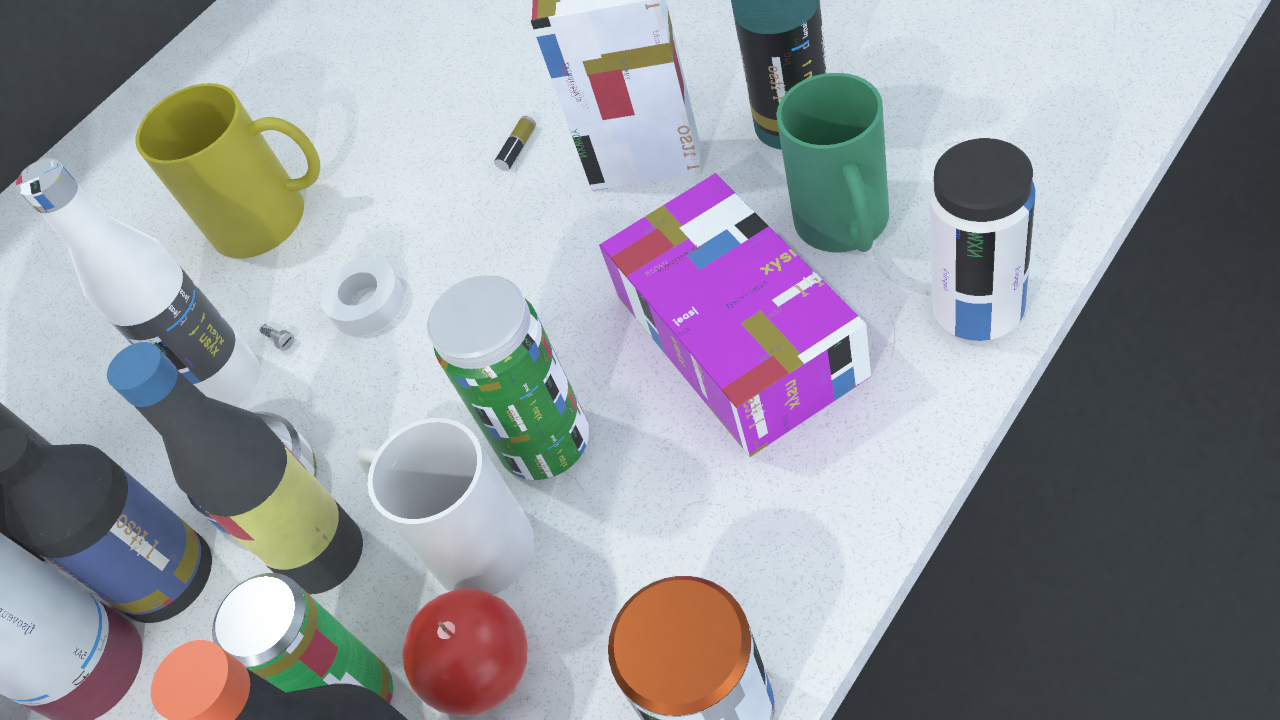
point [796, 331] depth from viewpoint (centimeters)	75.2
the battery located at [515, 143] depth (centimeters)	97.6
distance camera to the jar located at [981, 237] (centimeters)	70.0
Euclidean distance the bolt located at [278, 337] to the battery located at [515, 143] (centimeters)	24.6
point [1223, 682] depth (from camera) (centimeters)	140.0
